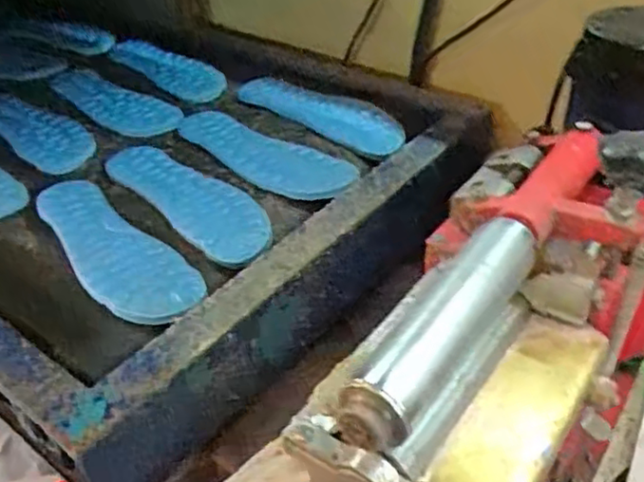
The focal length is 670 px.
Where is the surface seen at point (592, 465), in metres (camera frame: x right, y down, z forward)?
(0.221, 0.184, 0.550)

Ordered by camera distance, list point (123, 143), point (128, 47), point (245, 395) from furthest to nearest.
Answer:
1. point (128, 47)
2. point (123, 143)
3. point (245, 395)

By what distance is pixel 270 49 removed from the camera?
933mm

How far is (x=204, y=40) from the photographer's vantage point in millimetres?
1050

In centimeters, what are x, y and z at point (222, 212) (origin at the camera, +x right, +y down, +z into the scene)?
(-10.0, -2.9, 68.0)

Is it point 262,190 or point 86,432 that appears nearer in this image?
point 86,432

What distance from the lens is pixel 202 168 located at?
2.461 feet

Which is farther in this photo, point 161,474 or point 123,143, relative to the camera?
point 123,143

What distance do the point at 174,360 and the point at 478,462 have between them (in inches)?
10.66

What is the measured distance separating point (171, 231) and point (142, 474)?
239mm

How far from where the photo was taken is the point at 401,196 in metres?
0.693

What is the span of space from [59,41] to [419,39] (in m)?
0.571

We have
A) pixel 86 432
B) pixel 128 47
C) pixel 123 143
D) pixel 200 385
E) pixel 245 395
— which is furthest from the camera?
pixel 128 47

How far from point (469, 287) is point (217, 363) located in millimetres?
265

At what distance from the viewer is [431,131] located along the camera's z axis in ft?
2.604

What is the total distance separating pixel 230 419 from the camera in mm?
622

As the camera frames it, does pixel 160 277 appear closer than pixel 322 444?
No

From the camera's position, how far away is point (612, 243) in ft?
1.397

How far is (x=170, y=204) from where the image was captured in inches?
27.37

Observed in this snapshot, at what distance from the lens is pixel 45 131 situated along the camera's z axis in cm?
83.0

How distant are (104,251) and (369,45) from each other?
1.734ft

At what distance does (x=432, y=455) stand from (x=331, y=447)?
0.052m

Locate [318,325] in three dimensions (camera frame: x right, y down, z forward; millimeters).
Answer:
(-3, 85, 669)
